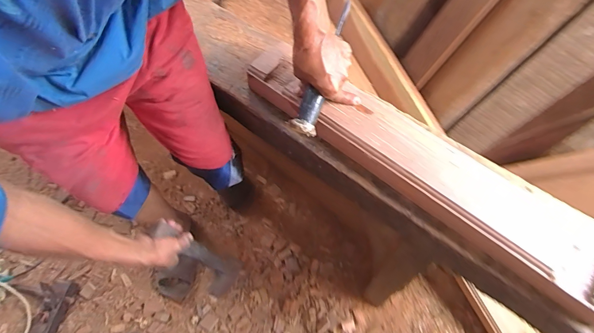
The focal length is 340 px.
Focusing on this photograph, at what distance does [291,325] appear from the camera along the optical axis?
3.336ft

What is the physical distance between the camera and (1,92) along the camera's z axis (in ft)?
0.99

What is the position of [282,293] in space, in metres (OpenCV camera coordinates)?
(-0.044, 0.394, 1.053)

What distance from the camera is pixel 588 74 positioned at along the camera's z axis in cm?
74.6

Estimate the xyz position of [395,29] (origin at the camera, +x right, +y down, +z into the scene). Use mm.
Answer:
(297, -417, 1035)

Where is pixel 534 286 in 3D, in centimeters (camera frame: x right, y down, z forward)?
(34.6, 17.6, 49.8)

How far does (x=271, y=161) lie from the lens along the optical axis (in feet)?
4.04

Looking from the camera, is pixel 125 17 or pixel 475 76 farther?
pixel 475 76

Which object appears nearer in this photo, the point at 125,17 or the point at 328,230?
the point at 125,17

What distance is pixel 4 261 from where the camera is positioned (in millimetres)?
1111

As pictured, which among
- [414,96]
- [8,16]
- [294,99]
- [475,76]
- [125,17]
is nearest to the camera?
[8,16]

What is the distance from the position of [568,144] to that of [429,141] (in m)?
0.56

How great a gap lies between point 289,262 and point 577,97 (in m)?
0.90

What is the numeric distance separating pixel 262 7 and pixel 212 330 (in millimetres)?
1023

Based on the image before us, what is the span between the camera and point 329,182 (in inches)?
26.02

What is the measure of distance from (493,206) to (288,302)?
0.71 metres

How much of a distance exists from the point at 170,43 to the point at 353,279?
80.6 centimetres

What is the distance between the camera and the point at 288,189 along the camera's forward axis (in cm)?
119.4

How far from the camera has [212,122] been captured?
25.58 inches

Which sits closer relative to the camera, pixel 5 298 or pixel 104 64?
pixel 104 64

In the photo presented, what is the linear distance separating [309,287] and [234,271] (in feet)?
0.93

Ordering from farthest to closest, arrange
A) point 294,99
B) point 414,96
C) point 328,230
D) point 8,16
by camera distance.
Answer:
1. point 328,230
2. point 414,96
3. point 294,99
4. point 8,16

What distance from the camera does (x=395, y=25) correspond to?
102.6 centimetres
